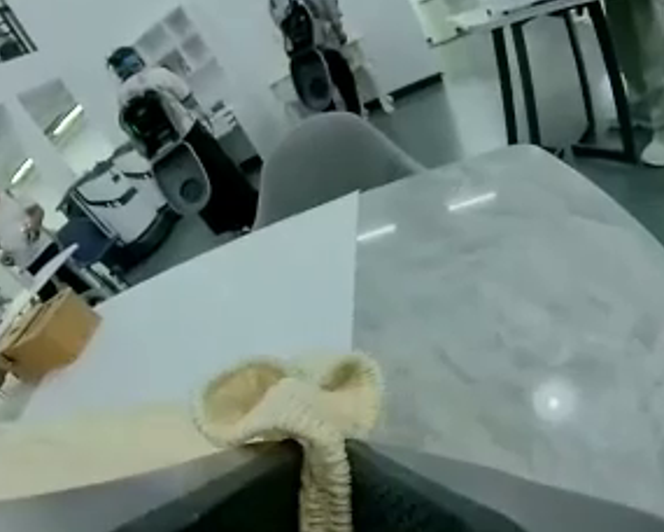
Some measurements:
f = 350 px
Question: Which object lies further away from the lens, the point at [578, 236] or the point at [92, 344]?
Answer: the point at [92, 344]

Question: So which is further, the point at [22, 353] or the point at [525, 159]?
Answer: the point at [22, 353]

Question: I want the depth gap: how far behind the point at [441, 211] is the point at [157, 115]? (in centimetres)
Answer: 155.2 cm

